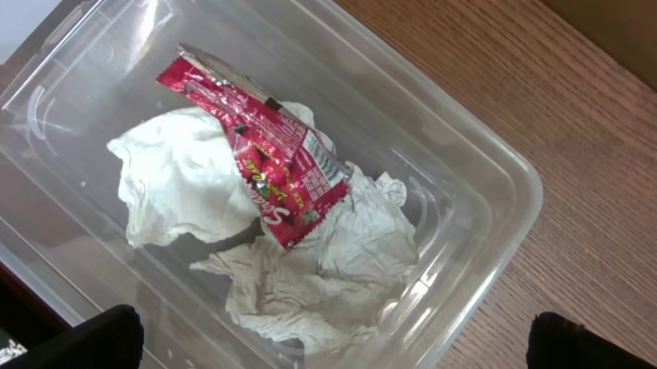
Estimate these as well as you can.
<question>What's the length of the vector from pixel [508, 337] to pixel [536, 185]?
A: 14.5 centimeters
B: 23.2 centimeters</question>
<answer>A</answer>
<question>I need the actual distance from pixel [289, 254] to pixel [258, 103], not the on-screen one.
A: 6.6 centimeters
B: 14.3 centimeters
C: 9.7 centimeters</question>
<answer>C</answer>
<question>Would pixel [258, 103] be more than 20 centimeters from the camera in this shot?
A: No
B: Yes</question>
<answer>B</answer>
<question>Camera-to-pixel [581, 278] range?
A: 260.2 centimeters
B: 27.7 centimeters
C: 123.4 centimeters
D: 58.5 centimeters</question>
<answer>B</answer>
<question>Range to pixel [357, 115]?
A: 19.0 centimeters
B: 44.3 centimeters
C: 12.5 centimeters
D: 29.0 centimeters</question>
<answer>D</answer>
